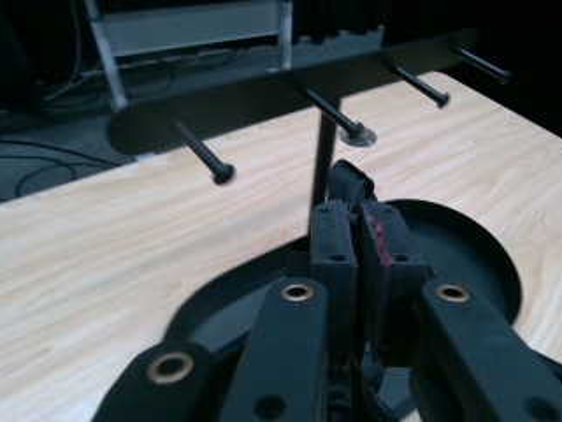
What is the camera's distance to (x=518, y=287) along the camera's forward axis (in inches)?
11.59

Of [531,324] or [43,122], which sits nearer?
[531,324]

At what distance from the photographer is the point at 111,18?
136.8 centimetres

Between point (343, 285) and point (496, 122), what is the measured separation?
0.547 meters

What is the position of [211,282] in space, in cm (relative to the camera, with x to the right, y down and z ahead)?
(-5.1, 5.3, 29.1)

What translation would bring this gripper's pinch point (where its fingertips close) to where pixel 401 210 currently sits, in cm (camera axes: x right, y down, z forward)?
(9.7, -0.8, 24.9)

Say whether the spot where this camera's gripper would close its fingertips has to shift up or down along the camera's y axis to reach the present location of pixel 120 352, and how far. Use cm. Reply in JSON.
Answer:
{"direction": "down", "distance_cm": 9.5}

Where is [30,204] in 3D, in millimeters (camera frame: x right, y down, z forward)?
(-240, -6, 388)

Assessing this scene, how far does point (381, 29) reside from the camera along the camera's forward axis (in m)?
2.382

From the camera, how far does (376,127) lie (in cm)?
49.6

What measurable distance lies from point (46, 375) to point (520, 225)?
1.429 feet

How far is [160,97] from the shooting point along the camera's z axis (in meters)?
0.150

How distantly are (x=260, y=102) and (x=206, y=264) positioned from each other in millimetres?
197

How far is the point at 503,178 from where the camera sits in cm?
43.0

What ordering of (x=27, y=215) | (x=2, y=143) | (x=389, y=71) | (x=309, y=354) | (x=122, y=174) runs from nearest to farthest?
(x=309, y=354) < (x=389, y=71) < (x=27, y=215) < (x=122, y=174) < (x=2, y=143)

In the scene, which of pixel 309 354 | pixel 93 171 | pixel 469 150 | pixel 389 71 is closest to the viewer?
pixel 309 354

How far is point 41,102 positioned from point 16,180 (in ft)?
0.910

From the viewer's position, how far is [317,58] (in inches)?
80.56

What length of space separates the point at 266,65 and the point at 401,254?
6.657 ft

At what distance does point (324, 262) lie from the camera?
0.078m

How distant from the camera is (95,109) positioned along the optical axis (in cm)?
163.9

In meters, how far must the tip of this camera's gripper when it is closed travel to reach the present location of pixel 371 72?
0.133

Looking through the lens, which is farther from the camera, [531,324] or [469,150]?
[469,150]

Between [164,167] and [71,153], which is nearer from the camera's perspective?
[164,167]

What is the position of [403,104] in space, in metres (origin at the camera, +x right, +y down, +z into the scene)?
(0.178, -0.155, 0.541)

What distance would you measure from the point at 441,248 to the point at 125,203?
312mm

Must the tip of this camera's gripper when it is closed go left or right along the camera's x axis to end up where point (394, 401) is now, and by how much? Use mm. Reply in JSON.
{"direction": "right", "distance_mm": 59}
